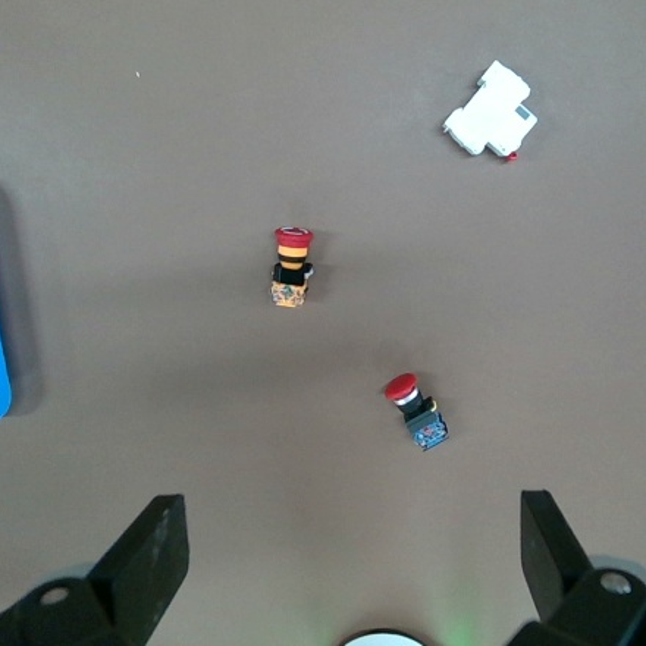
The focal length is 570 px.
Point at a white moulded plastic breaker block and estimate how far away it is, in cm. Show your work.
Pixel: (494, 118)
Edges: (468, 151), (523, 83)
Size in pixels = √((523 − 468)² + (151 − 83)²) = 87 px
True size ≈ 7.9 cm
Distance from the camera = focal length × true size ÷ size in pixels = 570 × 7.9 ÷ 87 = 51.8 cm
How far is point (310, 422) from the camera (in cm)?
63.3
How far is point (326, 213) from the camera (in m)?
0.58
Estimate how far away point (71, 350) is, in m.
0.62
